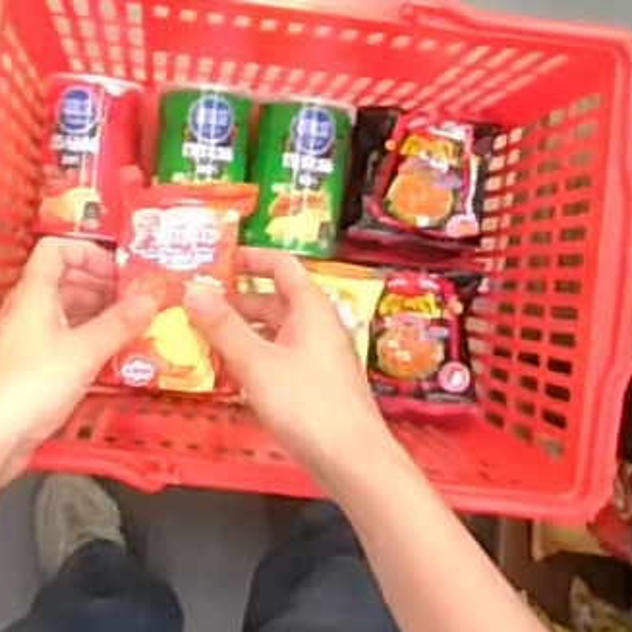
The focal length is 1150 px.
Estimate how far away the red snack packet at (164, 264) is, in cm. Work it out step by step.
Edges: (192, 183), (164, 392)
Physical size ~ 11.5 cm
Apparent size = sqrt((192 - 164)**2 + (392 - 183)**2) = 211 px
Distance = focal length * physical size / apparent size = 1150 * 11.5 / 211 = 62.7 cm
